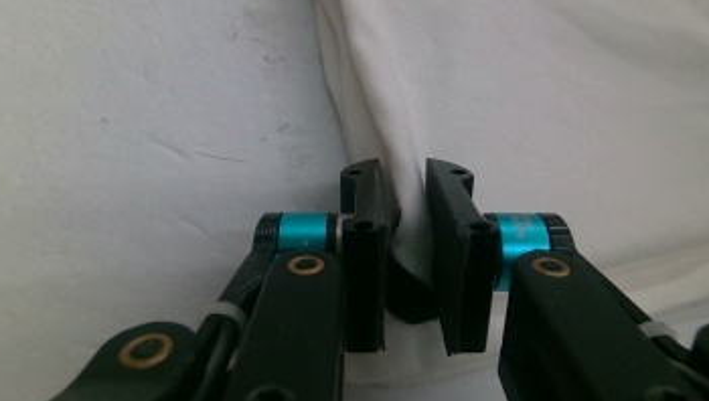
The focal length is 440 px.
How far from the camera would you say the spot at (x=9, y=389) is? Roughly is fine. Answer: The distance between the camera and the spot at (x=9, y=389) comes out to 77 millimetres.
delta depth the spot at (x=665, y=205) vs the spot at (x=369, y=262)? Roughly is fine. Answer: The depth of the spot at (x=665, y=205) exceeds that of the spot at (x=369, y=262) by 73 millimetres.
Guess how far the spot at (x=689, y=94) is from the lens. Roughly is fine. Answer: Judging by eye, the spot at (x=689, y=94) is 194 millimetres from the camera.
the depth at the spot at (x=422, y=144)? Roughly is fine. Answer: The spot at (x=422, y=144) has a depth from the camera of 120 millimetres.
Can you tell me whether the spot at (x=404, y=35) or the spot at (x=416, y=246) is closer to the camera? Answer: In the comparison between the spot at (x=404, y=35) and the spot at (x=416, y=246), the closer to the camera is the spot at (x=416, y=246).
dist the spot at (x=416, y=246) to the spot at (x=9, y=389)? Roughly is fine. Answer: Taking depth into account, the spot at (x=416, y=246) and the spot at (x=9, y=389) are 78 millimetres apart.
